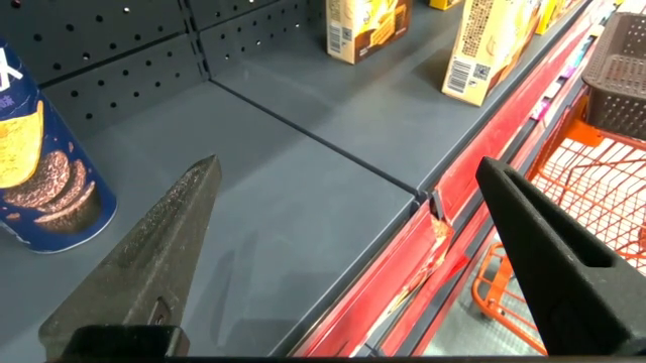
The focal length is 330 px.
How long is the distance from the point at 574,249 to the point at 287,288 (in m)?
0.167

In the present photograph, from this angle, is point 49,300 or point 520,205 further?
point 49,300

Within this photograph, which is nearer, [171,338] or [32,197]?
[171,338]

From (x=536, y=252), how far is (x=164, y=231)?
100 mm

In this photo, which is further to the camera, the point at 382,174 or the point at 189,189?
the point at 382,174

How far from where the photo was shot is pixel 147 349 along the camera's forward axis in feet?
0.199

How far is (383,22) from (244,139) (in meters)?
0.225

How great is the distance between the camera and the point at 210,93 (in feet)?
1.233

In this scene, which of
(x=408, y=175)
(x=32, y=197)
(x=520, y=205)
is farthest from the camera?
(x=408, y=175)

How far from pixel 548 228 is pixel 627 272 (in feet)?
0.059

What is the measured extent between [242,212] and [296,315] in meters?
0.090

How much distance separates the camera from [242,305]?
0.680ft

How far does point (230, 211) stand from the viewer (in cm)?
25.5

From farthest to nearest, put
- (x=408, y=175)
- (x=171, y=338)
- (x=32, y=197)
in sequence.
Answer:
1. (x=408, y=175)
2. (x=32, y=197)
3. (x=171, y=338)

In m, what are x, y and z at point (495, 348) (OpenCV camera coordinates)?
(0.510, 0.476, 0.945)

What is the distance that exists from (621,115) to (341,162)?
481 millimetres

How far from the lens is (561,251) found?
79mm

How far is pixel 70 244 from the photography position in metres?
0.237

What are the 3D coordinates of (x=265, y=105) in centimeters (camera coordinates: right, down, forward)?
(-5.9, -8.7, 35.8)

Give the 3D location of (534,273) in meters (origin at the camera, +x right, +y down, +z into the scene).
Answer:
(0.058, 0.024, 0.088)

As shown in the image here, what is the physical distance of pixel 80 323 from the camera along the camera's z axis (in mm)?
64

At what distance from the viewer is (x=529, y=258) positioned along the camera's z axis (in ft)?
0.296

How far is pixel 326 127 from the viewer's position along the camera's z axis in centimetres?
33.1
